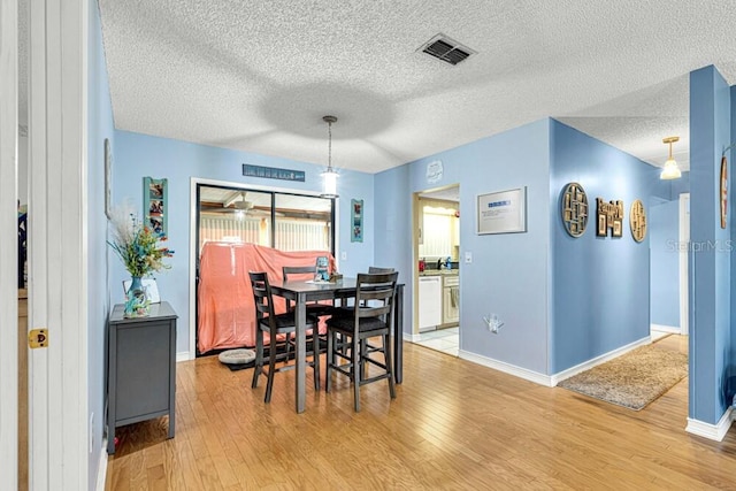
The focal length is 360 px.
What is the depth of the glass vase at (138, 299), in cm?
231.4
